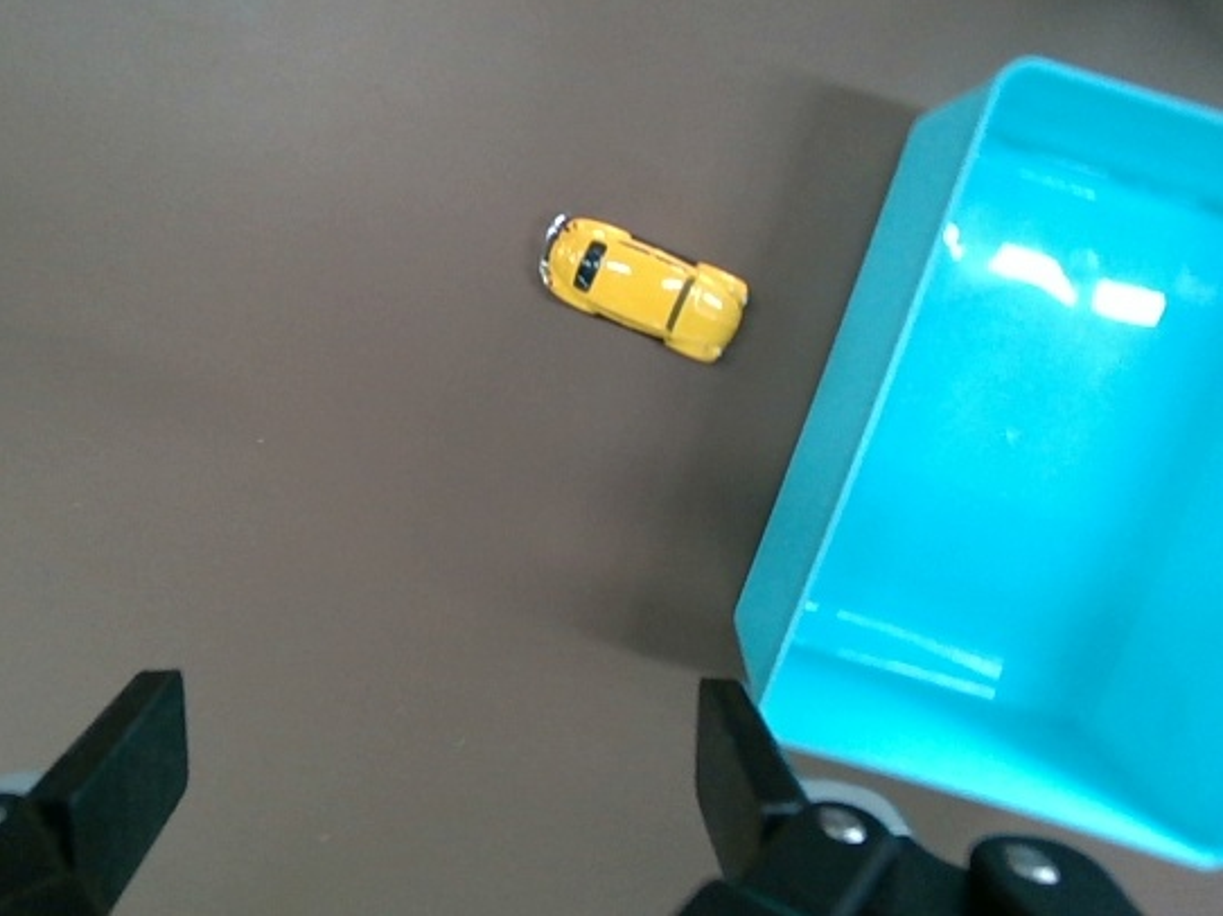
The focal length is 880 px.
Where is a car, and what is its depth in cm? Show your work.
Position in the image: (641, 285)
Edge pixels: (545, 249), (738, 327)
Span in pixels = sqrt((738 - 545)**2 + (327 - 249)**2) = 208 px
True span ~ 10.8 cm
Distance from the camera = focal length * true span / span in pixels = 880 * 10.8 / 208 = 45.7 cm
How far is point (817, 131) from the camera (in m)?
0.46
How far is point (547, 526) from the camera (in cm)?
49.8
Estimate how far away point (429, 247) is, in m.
0.47
